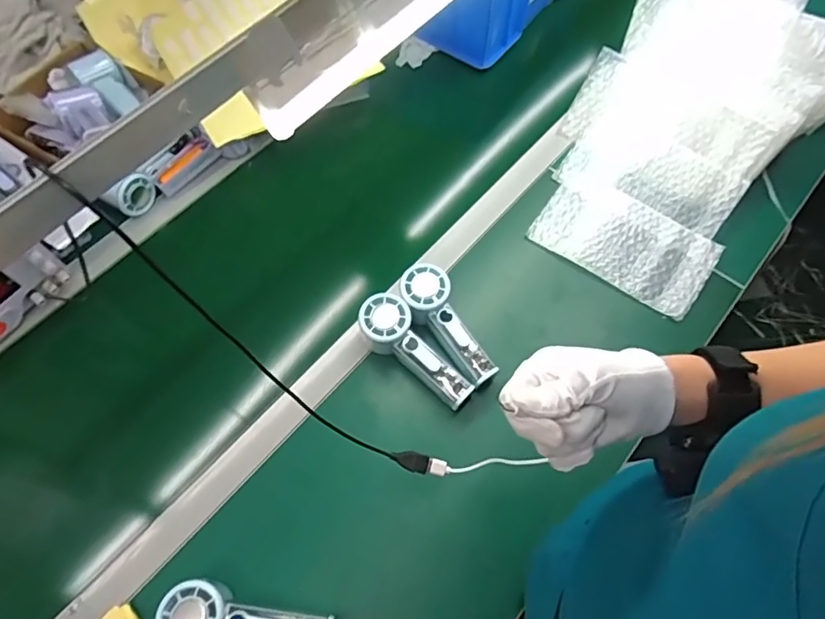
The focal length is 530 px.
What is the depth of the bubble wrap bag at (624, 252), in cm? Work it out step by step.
Edge pixels: (549, 200), (703, 286)
Physical size ~ 23.2 cm
Size in the image = sqrt((703 - 549)**2 + (286 - 200)**2) = 176 px
Distance from the camera = focal length * physical size / size in the image = 530 * 23.2 / 176 = 69.9 cm
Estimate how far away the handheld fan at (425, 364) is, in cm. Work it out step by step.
Edge pixels: (366, 299), (457, 410)
Physical size ~ 16.5 cm
Size in the image = sqrt((457 - 366)**2 + (410 - 299)**2) = 144 px
Distance from the camera = focal length * physical size / size in the image = 530 * 16.5 / 144 = 60.7 cm
